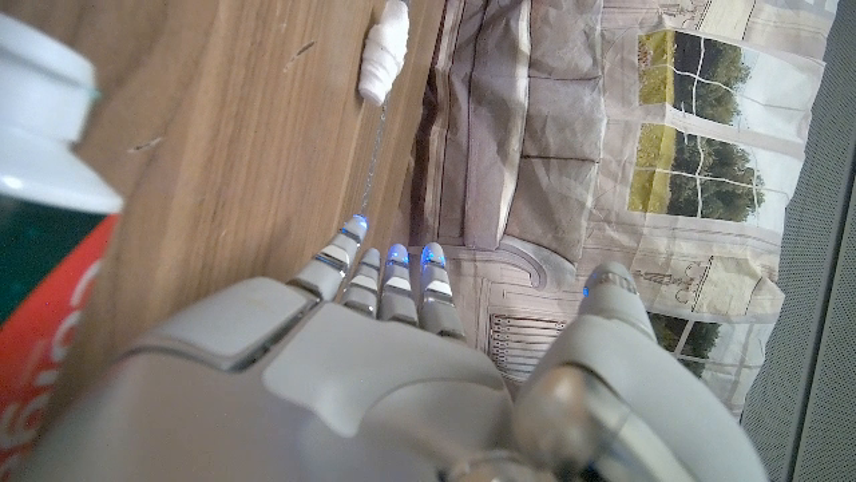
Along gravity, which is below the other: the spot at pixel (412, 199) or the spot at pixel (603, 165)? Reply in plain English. Of the spot at pixel (412, 199) and the spot at pixel (603, 165), the spot at pixel (412, 199) is lower.
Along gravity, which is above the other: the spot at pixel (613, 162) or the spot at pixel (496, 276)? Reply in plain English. Of the spot at pixel (613, 162) and the spot at pixel (496, 276), the spot at pixel (613, 162) is higher.
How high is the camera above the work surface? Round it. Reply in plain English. The lens's height over the work surface is 4 inches.
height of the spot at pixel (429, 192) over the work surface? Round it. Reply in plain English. Measured up from the work surface, the spot at pixel (429, 192) is at 2 inches.
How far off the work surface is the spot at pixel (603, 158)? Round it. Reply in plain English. Measured up from the work surface, the spot at pixel (603, 158) is at 14 inches.
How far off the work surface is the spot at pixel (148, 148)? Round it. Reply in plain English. Relative to the work surface, the height of the spot at pixel (148, 148) is 0 inches.
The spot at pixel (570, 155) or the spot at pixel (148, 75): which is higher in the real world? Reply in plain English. The one that's higher is the spot at pixel (570, 155).
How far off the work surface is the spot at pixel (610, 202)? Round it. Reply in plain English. Relative to the work surface, the height of the spot at pixel (610, 202) is 16 inches.
